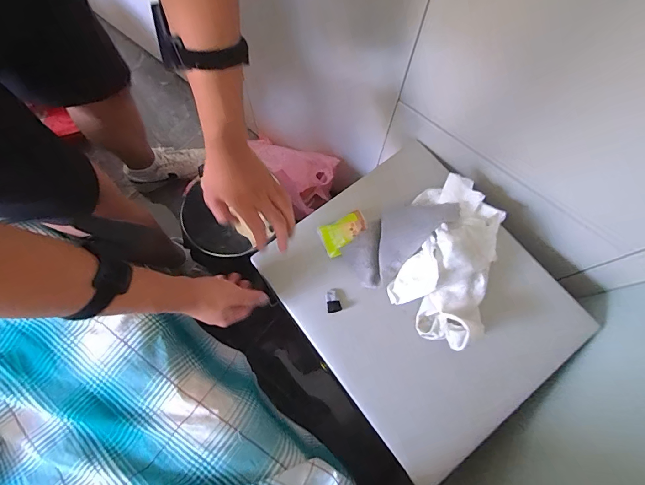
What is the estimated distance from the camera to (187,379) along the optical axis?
1.576 feet

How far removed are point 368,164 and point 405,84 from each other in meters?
0.22

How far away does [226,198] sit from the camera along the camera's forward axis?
0.47 meters

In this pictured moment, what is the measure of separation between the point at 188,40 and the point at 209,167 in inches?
5.99

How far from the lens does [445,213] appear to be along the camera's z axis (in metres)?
0.52

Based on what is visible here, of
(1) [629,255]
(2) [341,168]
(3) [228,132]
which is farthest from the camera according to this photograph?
(2) [341,168]

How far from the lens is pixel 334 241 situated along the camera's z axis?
54.0cm

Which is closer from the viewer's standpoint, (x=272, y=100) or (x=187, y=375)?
(x=187, y=375)

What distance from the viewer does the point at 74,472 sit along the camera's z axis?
43.8 centimetres

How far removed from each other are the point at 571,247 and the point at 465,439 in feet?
1.11

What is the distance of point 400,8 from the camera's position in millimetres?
466

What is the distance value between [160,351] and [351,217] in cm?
32.9

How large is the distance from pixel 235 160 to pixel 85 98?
37.0 centimetres

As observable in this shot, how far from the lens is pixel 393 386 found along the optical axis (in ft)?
1.61

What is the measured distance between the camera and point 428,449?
452 millimetres

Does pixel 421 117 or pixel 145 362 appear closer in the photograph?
pixel 145 362

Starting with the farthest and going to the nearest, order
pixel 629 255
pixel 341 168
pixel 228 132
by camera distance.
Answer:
pixel 341 168 > pixel 629 255 > pixel 228 132

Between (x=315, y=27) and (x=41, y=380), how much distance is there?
25.08 inches

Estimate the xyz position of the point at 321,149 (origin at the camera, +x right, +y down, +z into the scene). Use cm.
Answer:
(-0.2, -21.8, 84.8)

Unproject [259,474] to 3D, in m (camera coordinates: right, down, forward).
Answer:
(-0.077, 0.283, 0.440)

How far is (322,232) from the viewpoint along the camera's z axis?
0.55 meters

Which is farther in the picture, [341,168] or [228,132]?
[341,168]

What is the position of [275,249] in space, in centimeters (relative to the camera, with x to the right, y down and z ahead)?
(-6.5, 1.0, 49.6)
